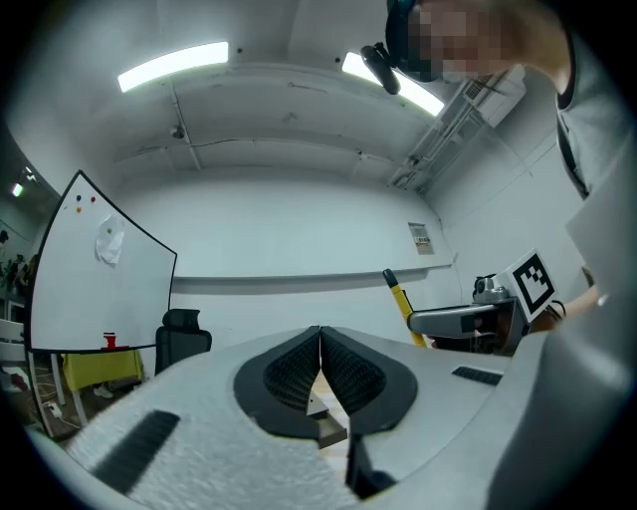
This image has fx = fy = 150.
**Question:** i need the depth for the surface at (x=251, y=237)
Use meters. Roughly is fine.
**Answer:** ~1.52 m.

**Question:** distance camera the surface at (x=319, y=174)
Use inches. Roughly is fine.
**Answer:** ~83 in.

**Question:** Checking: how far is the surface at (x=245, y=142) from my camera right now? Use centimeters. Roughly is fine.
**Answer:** ~150 cm.

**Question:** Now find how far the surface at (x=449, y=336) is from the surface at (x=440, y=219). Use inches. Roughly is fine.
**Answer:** ~124 in.

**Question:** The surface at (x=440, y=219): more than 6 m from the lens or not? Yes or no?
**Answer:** No.

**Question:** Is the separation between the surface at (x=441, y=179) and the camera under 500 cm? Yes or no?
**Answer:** Yes.

